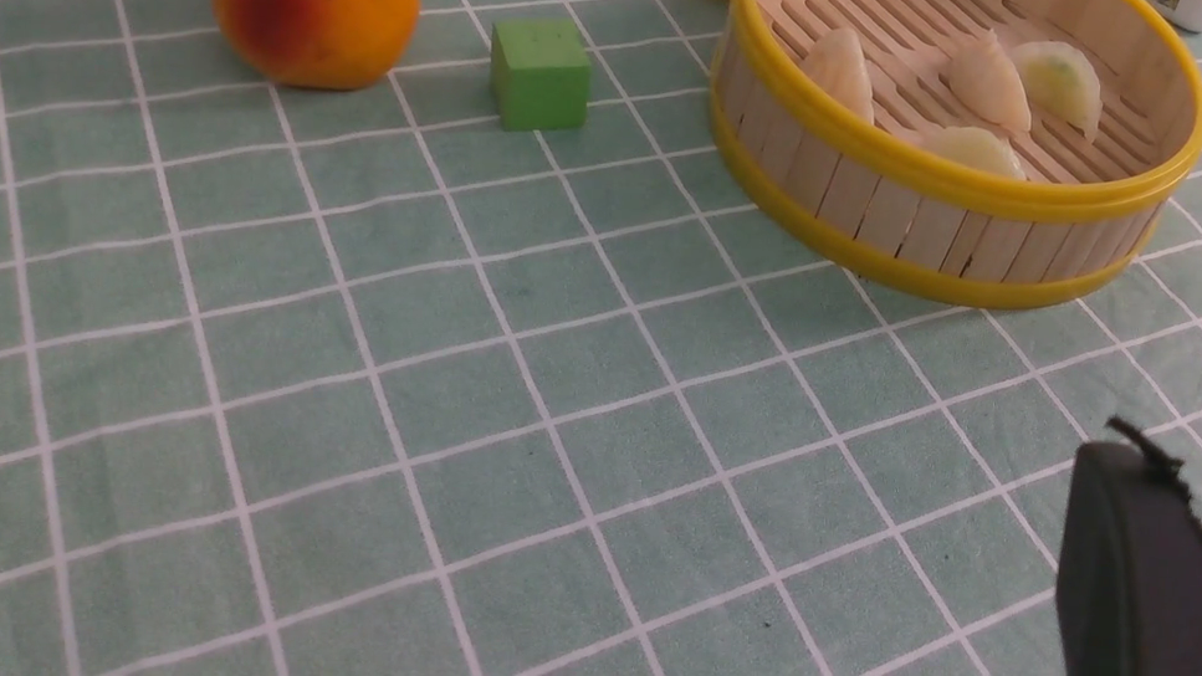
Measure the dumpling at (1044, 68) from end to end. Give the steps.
Actual size ≈ 5.2 cm
Edge pixels: (1013, 48), (1101, 106)
Size in pixels = √((1101 − 1013)² + (106 − 48)²) = 105 px
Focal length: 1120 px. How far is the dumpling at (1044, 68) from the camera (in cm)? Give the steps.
Distance = focal length × actual size ÷ size in pixels = 1120 × 5.2 ÷ 105 = 55.5 cm
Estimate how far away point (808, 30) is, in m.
0.555
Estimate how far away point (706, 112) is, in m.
0.534
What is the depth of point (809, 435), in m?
0.414
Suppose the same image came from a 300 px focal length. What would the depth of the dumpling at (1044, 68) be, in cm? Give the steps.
Distance = focal length × actual size ÷ size in pixels = 300 × 5.2 ÷ 105 = 14.9 cm
